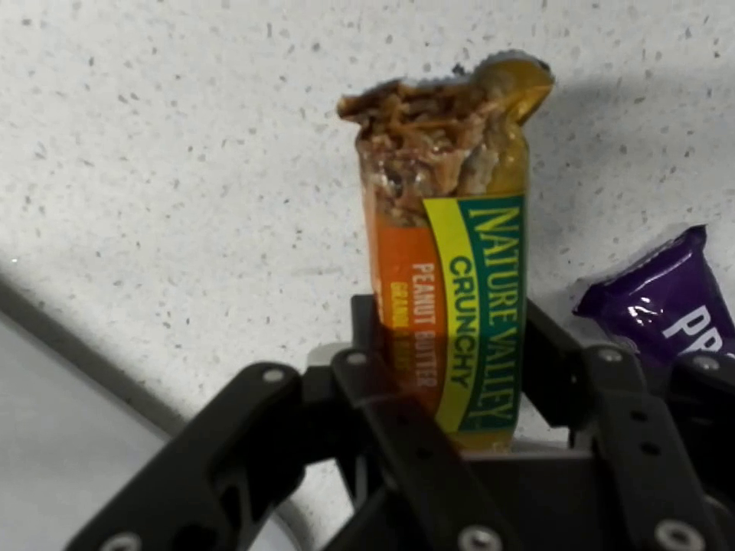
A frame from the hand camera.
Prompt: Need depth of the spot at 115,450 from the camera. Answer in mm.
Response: I'd say 229 mm.

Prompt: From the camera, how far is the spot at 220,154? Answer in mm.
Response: I'd estimate 182 mm.

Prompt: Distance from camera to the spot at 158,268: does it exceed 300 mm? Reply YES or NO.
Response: NO

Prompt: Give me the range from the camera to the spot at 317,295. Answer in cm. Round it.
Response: The depth is 21 cm.

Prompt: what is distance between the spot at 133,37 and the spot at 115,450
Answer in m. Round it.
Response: roughly 0.16 m

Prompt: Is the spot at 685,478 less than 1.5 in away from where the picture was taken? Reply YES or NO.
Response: NO

